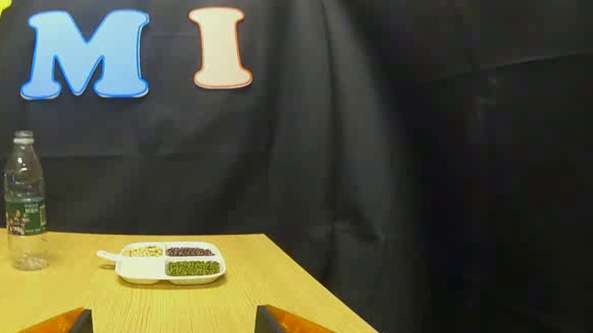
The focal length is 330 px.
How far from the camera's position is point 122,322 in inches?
10.14

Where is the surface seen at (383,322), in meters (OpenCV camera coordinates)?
(0.277, 0.468, 0.805)

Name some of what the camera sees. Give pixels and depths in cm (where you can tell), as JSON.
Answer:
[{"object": "white tray", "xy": [171, 263], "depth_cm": 39.7}, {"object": "clear water bottle", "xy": [25, 201]}]

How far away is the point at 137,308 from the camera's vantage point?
29.3 centimetres

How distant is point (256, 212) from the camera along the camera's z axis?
0.897 metres

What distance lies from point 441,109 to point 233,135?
555 mm

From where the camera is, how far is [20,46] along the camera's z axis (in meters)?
0.613

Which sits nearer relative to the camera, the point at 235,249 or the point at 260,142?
the point at 235,249

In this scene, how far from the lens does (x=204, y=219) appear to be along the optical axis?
838 mm

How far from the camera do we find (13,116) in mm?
614

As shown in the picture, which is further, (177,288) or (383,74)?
(383,74)

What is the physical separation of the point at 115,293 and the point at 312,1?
995 mm

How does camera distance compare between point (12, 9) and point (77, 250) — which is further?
point (12, 9)

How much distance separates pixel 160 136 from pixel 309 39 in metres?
0.525

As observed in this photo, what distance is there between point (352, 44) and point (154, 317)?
35.24 inches

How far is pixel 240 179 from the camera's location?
87.6 cm

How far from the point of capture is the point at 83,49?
0.698m

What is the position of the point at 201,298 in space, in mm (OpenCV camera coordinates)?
(-100, 174, 342)
